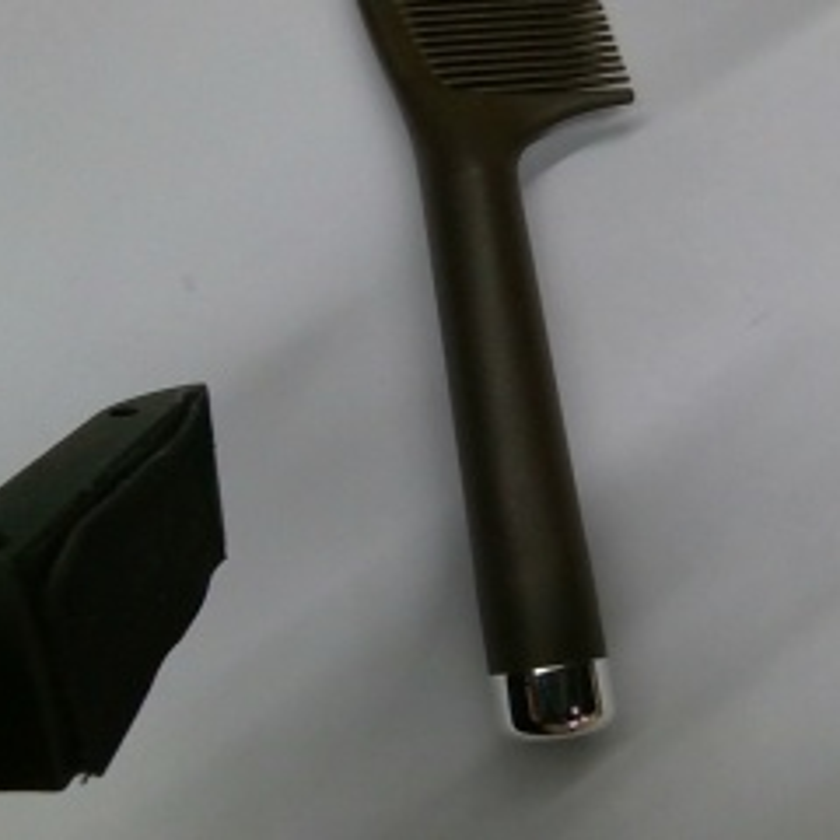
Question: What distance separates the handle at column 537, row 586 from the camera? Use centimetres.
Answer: 12

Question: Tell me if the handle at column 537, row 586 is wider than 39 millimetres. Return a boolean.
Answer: false

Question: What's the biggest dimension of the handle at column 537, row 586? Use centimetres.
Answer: 9

